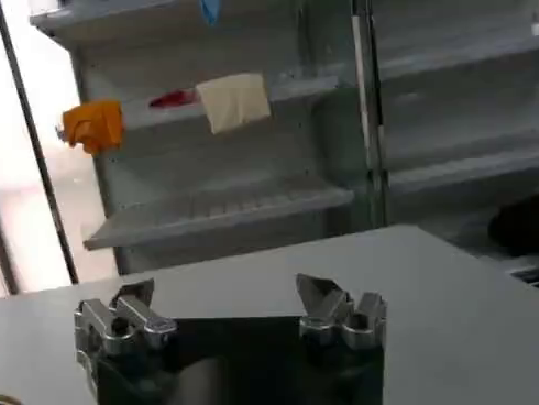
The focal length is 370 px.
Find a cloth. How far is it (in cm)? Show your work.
Location: (232, 95)
Endpoints: (205, 109), (265, 90)
Apparent span = √((265 - 205)² + (109 - 90)²) = 63 px
Real span ≈ 19.3 cm
Depth = focal length · real span / apparent span = 370 · 19.3 / 63 = 113.3 cm
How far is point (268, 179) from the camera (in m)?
1.550
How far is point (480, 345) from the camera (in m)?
0.330
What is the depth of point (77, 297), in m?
0.611
